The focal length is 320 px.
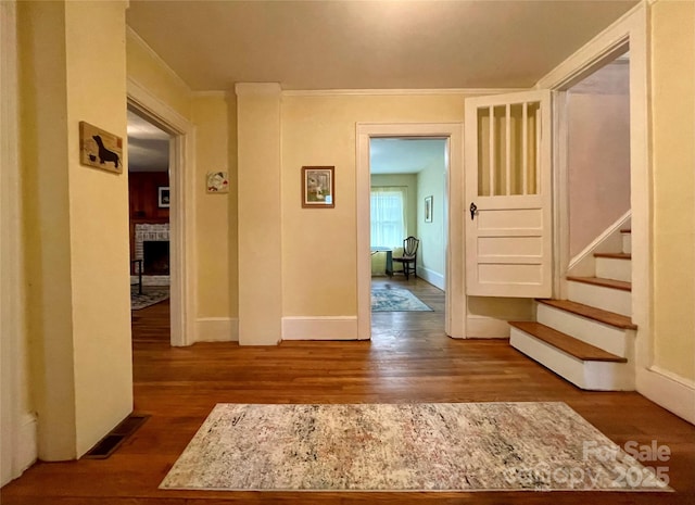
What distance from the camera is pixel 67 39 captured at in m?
1.32

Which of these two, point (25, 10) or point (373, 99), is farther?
point (373, 99)

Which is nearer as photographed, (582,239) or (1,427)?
(1,427)

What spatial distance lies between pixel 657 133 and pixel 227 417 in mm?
2864

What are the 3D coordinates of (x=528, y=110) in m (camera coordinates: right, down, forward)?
(1.65, -1.30, 2.94)

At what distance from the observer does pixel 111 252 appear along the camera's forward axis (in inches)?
61.8

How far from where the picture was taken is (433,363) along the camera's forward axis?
95.9 inches

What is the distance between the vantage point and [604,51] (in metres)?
2.17

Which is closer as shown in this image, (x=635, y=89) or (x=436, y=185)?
(x=635, y=89)

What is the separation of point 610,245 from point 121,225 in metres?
3.60

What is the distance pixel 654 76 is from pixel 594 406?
1908mm

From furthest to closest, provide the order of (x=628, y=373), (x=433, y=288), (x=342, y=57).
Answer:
1. (x=433, y=288)
2. (x=342, y=57)
3. (x=628, y=373)

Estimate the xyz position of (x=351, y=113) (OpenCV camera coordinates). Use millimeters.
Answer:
(35, -1296, 3006)

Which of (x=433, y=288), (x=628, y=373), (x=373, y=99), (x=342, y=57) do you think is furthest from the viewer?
(x=433, y=288)

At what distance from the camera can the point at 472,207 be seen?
2.87 metres

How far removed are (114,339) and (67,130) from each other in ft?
3.15

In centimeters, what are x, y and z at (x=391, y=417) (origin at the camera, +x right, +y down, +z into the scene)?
(23, 85, 167)

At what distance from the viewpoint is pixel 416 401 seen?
1.85 meters

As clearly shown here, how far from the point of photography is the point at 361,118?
300cm

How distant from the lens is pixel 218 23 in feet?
6.62

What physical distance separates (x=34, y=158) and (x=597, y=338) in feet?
10.5

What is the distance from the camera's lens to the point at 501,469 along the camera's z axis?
1286mm

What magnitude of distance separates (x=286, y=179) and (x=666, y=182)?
2.68m
